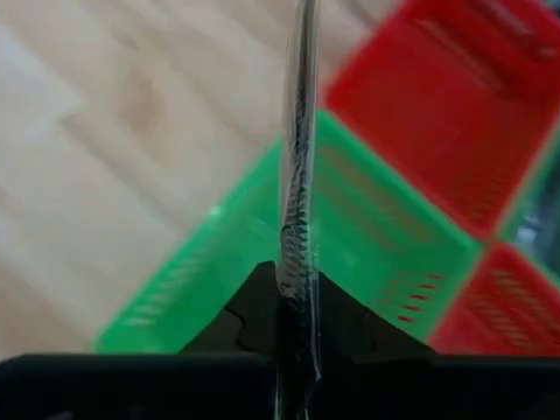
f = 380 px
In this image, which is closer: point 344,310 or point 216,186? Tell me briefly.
Going with point 344,310.
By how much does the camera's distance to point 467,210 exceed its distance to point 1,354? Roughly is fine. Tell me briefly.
Looks like 5 cm.
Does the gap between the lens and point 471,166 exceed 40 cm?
no
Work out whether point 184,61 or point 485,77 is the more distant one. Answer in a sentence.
The more distant is point 485,77.
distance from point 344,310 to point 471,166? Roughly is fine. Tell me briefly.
Roughly 22 cm in a straight line.
